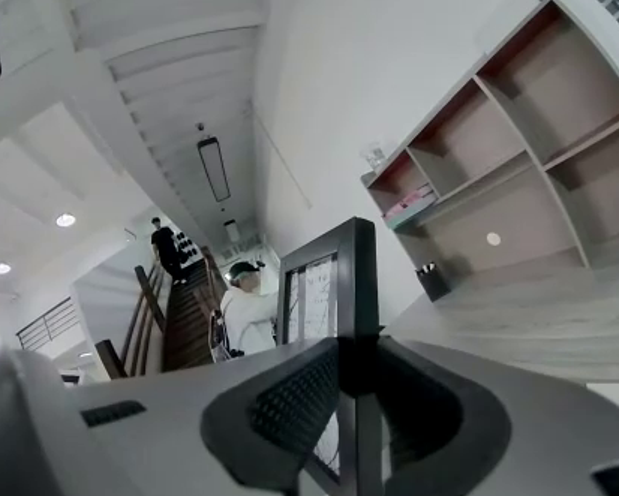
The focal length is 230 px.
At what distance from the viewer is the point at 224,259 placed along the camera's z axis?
517.7 centimetres

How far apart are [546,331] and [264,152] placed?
265.4 centimetres

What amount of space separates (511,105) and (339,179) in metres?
1.032

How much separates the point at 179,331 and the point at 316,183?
3.935m

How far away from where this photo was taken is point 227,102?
196.5 cm

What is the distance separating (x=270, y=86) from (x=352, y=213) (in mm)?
1231

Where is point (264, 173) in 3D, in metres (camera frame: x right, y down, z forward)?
(-0.588, -0.937, 2.806)

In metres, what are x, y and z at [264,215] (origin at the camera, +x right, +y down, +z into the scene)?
(-0.796, -0.570, 3.992)

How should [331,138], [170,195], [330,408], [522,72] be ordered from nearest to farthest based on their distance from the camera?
[330,408] → [522,72] → [331,138] → [170,195]

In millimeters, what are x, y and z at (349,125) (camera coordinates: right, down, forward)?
(184, -609, 1012)

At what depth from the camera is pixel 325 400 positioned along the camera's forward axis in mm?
98

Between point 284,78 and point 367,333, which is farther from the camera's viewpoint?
point 284,78

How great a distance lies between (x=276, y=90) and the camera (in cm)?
151.2

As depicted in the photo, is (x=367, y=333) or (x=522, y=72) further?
(x=522, y=72)

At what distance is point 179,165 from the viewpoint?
95.85 inches

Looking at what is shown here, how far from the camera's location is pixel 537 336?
30.5 cm

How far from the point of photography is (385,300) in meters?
1.562

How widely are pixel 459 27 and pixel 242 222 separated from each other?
4.721m

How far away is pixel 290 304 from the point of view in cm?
15.6

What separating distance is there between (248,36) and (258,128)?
0.950 meters

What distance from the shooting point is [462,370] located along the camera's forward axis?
0.062 metres

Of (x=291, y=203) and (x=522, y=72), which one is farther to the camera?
(x=291, y=203)

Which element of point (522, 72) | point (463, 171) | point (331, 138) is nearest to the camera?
point (522, 72)
